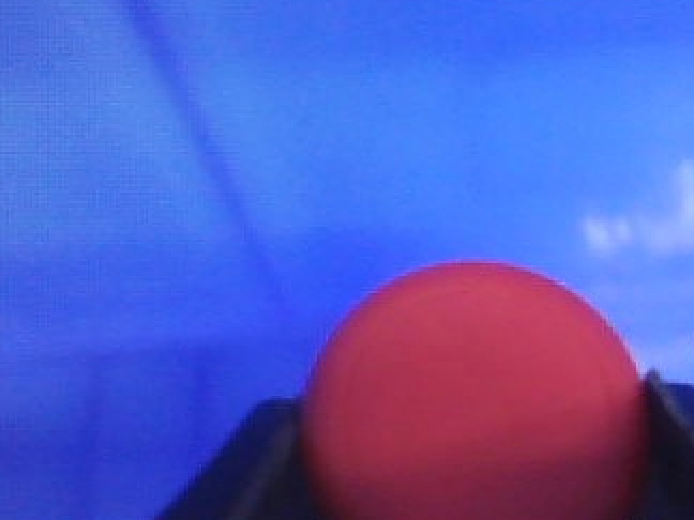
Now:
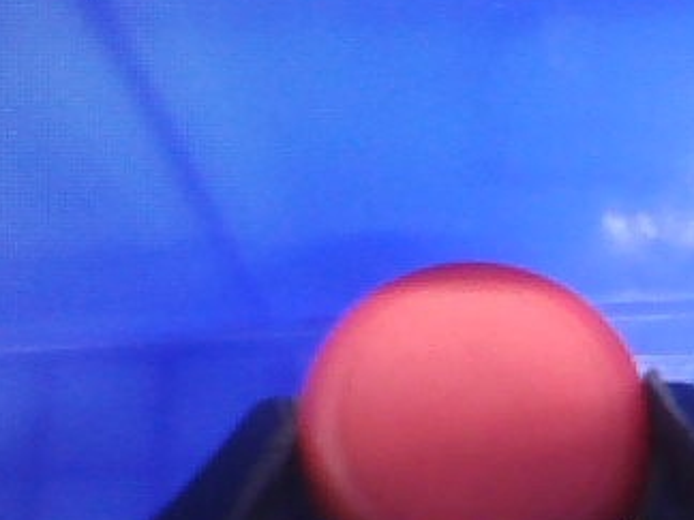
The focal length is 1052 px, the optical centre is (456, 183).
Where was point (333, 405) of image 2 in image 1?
moved
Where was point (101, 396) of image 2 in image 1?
[145, 386]
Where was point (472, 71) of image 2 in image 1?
[462, 98]
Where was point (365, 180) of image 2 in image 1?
[374, 191]
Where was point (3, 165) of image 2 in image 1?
[71, 181]
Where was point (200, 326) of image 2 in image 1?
[231, 323]
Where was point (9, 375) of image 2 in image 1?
[64, 368]
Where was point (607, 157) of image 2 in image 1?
[579, 168]
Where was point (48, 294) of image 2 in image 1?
[100, 294]
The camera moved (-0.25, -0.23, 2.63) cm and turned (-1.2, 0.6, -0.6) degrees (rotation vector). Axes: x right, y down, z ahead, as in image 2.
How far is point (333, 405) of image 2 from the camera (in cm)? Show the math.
Same point in image 1: it moved, so can't triangulate
Depth by eye ≈ 10.3 cm
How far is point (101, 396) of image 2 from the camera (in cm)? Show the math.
Same point in image 1: (145, 386)
Lens distortion: small
Corrected for the turn = (145, 386) rotated by (1.2, -0.6, 0.6) degrees = (132, 361)
Shift in y = 361 - 396 = -35 px
Pixels from centre = 361 - 183 = 178 px
Depth = (focal length * move down - pixels from centre * move ahead) / shift = (1052 * (-0.23) - 178 * 2.63) / (-35) = (-241.96 - 468.14) / (-35) = -710.1 / (-35) = 20.3 cm
